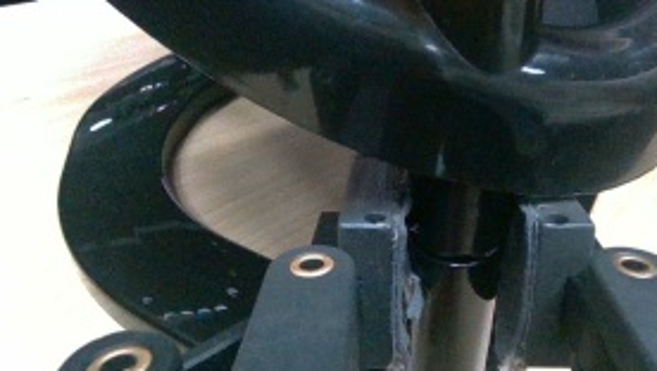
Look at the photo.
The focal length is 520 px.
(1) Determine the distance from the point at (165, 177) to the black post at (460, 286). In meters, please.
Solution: 0.164
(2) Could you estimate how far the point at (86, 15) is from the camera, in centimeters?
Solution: 42.8
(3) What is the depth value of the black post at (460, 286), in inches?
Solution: 3.4
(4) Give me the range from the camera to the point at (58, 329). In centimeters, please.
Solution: 17.4
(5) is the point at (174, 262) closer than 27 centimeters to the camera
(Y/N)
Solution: Y
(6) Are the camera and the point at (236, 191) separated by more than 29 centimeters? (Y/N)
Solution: N
